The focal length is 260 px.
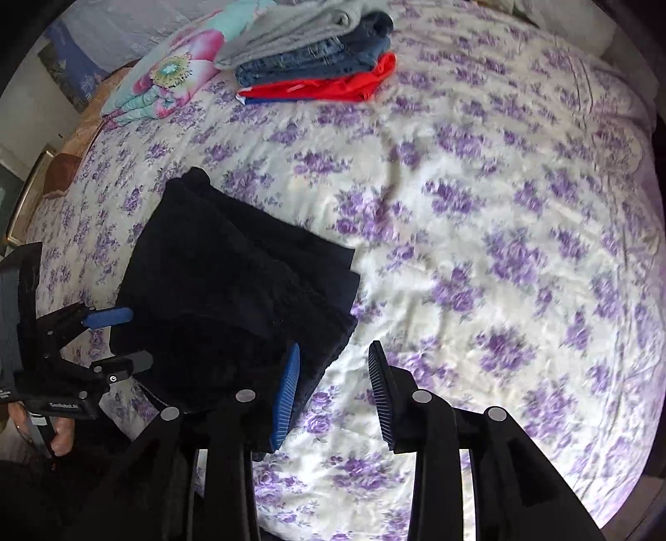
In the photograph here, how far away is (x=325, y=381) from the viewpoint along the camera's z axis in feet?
0.620

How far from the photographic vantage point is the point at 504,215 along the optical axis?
0.203 meters

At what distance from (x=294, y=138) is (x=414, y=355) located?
0.266 meters

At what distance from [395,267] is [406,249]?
1.9cm

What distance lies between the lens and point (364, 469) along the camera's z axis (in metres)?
0.162

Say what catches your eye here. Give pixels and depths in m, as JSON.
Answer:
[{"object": "floral bedspread", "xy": [478, 233], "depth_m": 0.202}]

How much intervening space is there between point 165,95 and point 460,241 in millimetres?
552

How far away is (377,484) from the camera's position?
0.509ft

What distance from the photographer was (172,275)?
225 mm

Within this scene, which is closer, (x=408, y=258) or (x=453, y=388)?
(x=453, y=388)

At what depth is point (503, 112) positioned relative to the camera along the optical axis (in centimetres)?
24.0

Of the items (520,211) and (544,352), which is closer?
(544,352)

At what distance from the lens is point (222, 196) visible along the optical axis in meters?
0.247

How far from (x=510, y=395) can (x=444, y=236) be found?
150 mm

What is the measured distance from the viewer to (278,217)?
0.236 meters

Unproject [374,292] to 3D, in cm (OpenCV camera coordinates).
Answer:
(3.2, 0.8, 20.4)

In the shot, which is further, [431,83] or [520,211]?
[431,83]

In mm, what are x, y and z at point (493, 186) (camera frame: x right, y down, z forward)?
(163, -99, 213)
